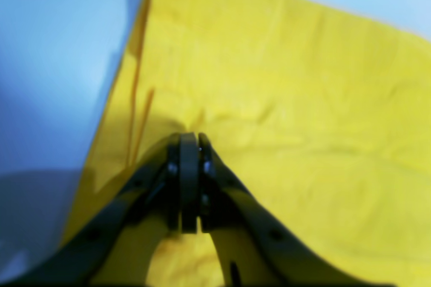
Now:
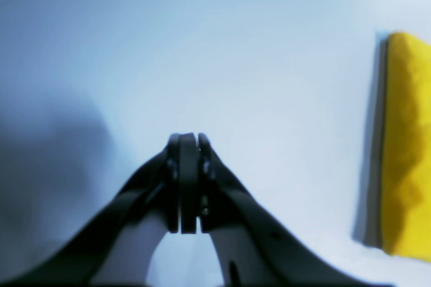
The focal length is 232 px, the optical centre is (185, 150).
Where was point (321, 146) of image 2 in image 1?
hidden
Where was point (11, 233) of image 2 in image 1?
out of view
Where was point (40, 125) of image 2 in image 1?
out of view
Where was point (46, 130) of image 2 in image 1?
out of view
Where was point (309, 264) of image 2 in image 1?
on the gripper
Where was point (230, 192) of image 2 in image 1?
on the gripper
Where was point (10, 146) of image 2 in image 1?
out of view
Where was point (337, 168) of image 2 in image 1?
out of view
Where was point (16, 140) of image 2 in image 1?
out of view
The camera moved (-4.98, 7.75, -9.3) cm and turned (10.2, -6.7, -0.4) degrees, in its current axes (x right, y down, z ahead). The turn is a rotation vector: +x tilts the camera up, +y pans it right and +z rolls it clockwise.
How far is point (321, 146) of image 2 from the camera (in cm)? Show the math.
In image 1: hidden, so can't triangulate
Depth ≈ 19.5 cm
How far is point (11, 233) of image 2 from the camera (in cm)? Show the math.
In image 1: out of view, so can't triangulate
Depth ≈ 20.0 cm
